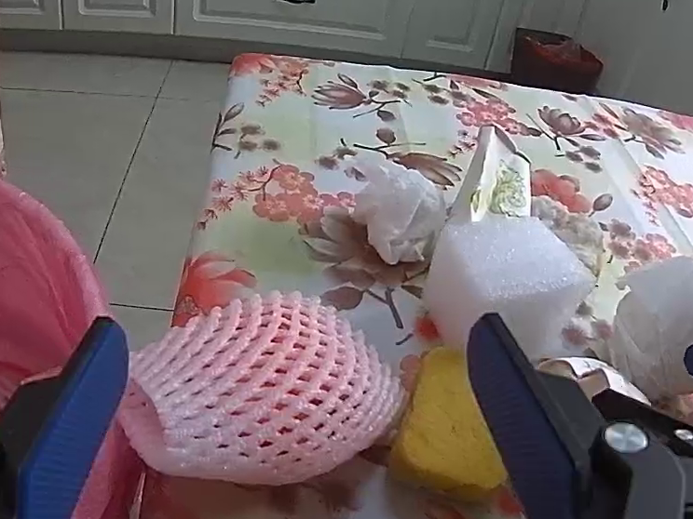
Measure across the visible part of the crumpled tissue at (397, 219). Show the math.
Physical span ≈ 5.7 cm
Edges: (389, 264), (407, 168)
Apparent span = √((407 - 389)² + (264 - 168)²) = 98 px
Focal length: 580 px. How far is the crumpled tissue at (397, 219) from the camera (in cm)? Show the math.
Distance from the camera = focal length × physical span / apparent span = 580 × 5.7 / 98 = 33.7 cm
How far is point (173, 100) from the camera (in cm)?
163.9
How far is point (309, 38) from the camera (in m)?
1.77
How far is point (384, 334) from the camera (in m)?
0.30
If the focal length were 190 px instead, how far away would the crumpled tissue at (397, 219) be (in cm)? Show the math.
Distance from the camera = focal length × physical span / apparent span = 190 × 5.7 / 98 = 11.1 cm
